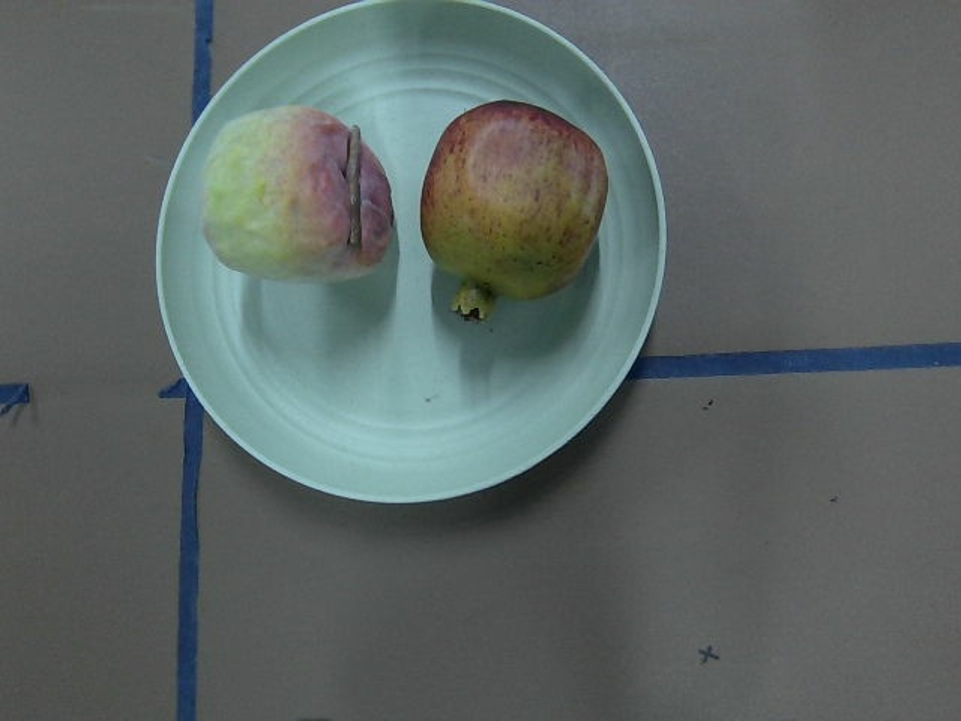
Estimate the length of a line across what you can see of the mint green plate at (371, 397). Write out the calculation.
Actual span: about 22.6 cm
Opposite edges: (158, 250), (664, 250)
Span in pixels = 664 - 158 = 506 px
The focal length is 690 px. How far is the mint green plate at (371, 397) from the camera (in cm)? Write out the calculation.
Distance from the camera = focal length * actual span / span in pixels = 690 * 22.6 / 506 = 30.8 cm
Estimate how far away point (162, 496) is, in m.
0.339
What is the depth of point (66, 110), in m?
0.369
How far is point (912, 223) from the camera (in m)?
0.309
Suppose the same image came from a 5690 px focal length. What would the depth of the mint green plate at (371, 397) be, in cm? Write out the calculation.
Distance from the camera = focal length * actual span / span in pixels = 5690 * 22.6 / 506 = 254.1 cm
